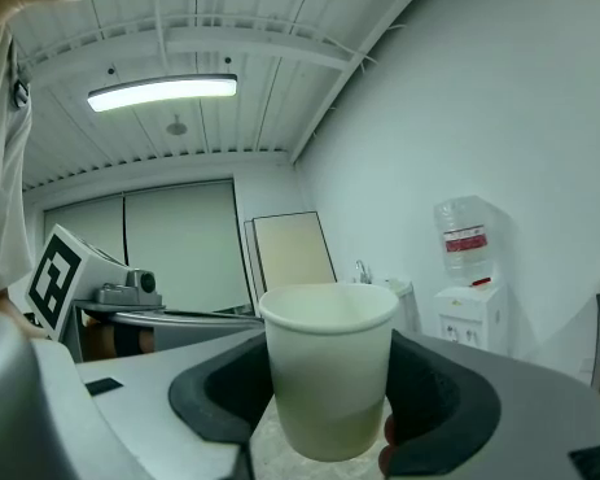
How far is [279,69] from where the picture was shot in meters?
1.498

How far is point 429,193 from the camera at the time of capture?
108.7 centimetres

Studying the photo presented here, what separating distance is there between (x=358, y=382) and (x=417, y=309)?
160.6cm

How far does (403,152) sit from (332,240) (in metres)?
1.438

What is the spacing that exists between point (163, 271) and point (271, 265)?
1603 mm

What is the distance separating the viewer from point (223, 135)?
2392 mm

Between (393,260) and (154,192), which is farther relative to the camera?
(154,192)

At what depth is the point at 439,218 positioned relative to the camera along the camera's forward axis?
82.8cm

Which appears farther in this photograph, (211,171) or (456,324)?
(211,171)

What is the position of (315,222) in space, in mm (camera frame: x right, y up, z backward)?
(213, 243, -2695)

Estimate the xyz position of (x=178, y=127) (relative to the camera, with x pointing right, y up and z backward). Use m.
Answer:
(-1.189, 1.041, -1.590)

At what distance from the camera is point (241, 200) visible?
2.795 metres

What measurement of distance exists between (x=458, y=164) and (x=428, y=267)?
0.721m

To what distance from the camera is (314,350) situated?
0.062 metres

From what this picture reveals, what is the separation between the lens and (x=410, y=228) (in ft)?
4.242

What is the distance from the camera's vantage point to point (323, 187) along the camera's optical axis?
2.467 meters

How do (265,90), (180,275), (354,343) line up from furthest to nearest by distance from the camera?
1. (180,275)
2. (265,90)
3. (354,343)

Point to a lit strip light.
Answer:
(162,92)
